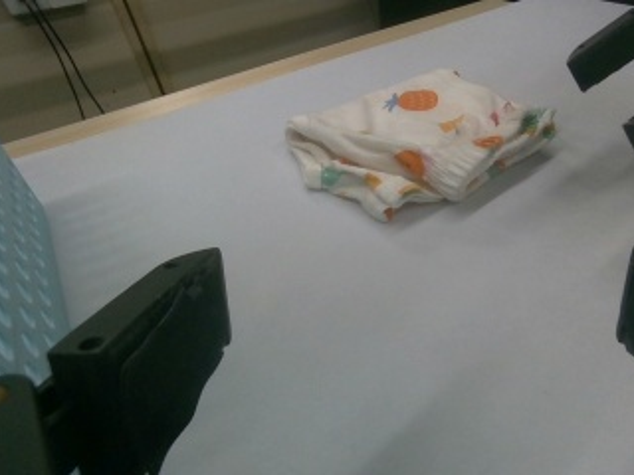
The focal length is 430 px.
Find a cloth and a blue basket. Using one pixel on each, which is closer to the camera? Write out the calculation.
Cloth: at (411, 145), depth ≈ 24.7 cm
Blue basket: at (14, 321), depth ≈ 13.7 cm
Compare the depths: 13.7 < 24.7
Closer: blue basket
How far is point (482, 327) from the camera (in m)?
0.185
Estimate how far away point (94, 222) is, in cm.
26.0
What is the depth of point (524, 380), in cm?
16.5
